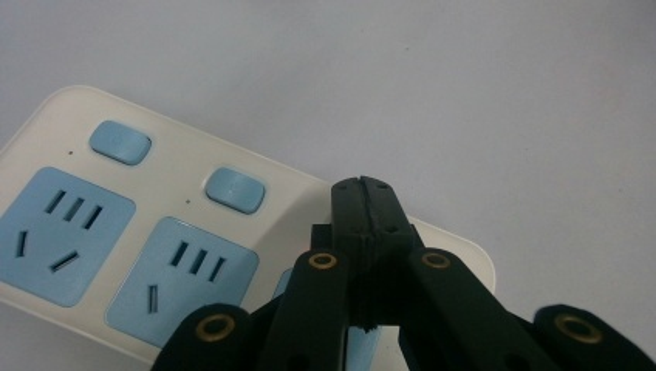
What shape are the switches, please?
The switches are oblong with rounded corners.
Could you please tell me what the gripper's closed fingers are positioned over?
The gripper's fingers are over the right-hand part of a power strip.
Guess how far the power strip at pixel (155, 232) is from the lens.
4.1 in.
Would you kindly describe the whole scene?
A cream-white power strip with light blue sockets and switches lies at an angle on a plain, pale grey surface. A black robotic gripper with brass-coloured rings at its joints reaches in from the bottom, covering part of the strip.
Which is farther out, the spot at pixel (393, 184) or the spot at pixel (280, 291)?
The spot at pixel (393, 184).
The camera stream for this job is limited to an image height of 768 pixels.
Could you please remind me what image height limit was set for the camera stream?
768 pixels
